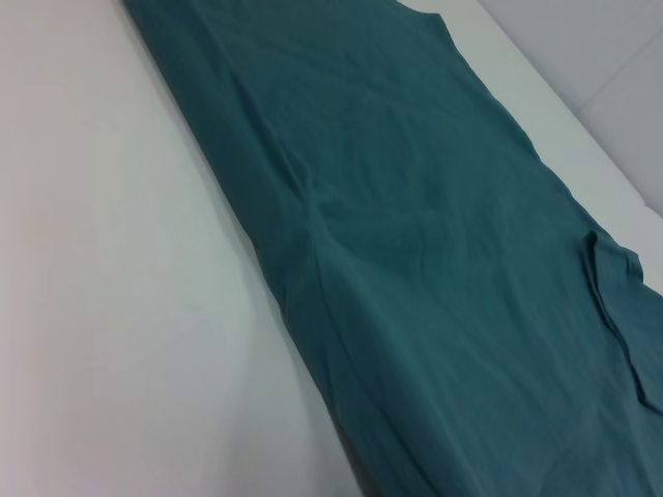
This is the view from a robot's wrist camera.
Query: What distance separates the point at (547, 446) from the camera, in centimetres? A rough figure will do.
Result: 34 cm.
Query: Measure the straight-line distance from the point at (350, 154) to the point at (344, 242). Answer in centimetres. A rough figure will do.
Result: 10 cm.
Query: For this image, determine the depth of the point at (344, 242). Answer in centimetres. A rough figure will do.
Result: 35 cm.
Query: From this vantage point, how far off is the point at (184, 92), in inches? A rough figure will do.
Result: 14 in.
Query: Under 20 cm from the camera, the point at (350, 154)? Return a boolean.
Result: False
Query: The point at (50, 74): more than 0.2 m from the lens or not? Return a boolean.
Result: True
